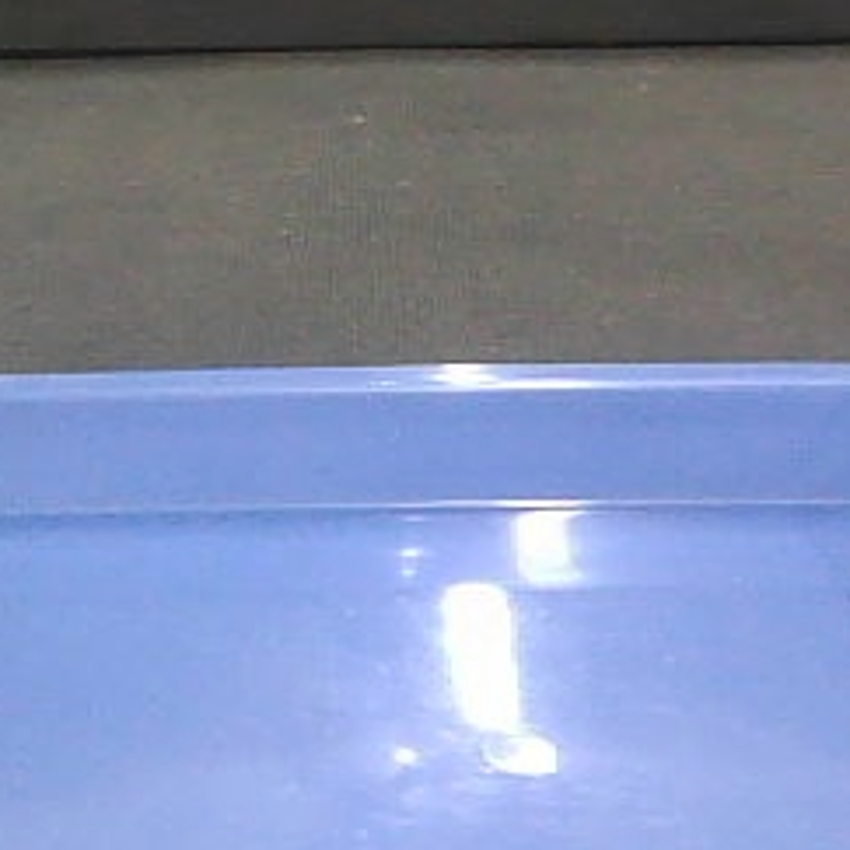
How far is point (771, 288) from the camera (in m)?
0.59
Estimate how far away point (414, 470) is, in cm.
42.9
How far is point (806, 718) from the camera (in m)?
0.34
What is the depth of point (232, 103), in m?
0.88
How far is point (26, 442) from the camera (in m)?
0.43
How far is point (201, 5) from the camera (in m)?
0.98
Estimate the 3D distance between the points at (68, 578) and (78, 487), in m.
0.04
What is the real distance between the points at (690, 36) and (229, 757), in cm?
74.8
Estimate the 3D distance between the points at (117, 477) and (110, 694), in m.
0.09
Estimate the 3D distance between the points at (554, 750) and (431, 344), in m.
0.24
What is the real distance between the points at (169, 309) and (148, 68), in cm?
43.5
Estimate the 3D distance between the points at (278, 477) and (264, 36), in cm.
62.1
